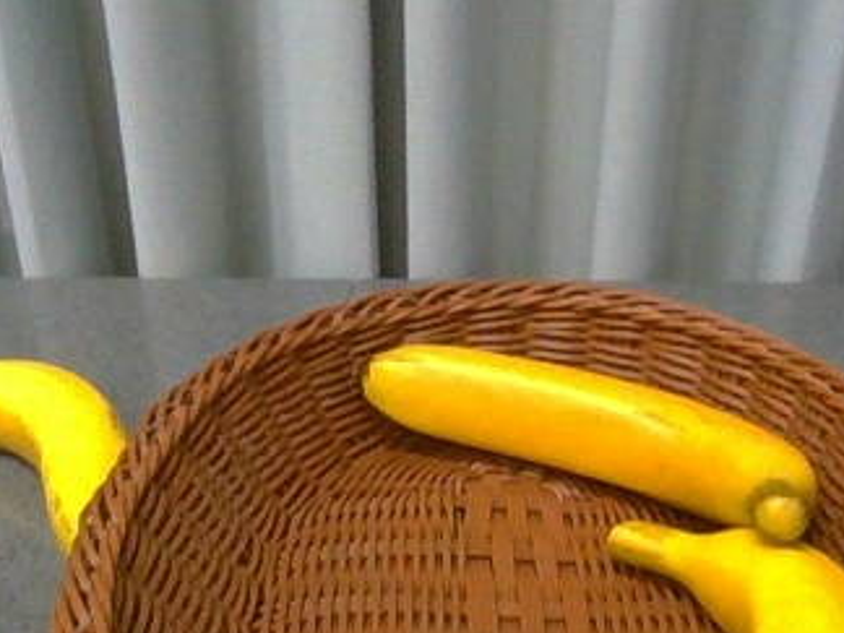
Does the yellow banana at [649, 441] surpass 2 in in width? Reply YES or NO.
NO.
